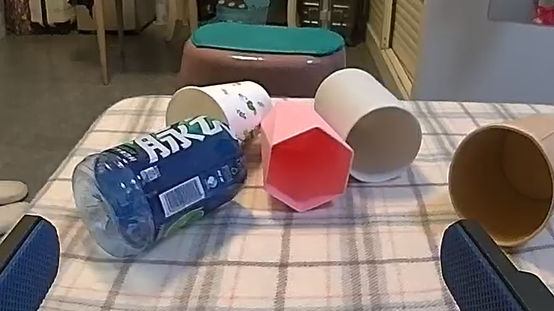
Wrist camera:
Input: If the brown paper cup located at x=508, y=177 and the blue-labelled plastic bottle located at x=141, y=190 exchange spots in this image, where does the brown paper cup located at x=508, y=177 sit relative to the blue-labelled plastic bottle located at x=141, y=190, right or left?
Output: left
Input: Suppose the brown paper cup located at x=508, y=177 gets towed away from the pink hexagonal cup located at x=305, y=159. Which side of the brown paper cup located at x=508, y=177 is at the back, right or left?
Output: left
Input: Moving your eyes downward from the top of the picture, which do you hit first: the white cup located at x=369, y=118 or the blue-labelled plastic bottle located at x=141, y=190?
Output: the white cup
Input: Counting pixel columns from the left edge, does the pink hexagonal cup located at x=305, y=159 sit in a higher-numbered column than the blue-labelled plastic bottle located at x=141, y=190?
Output: yes
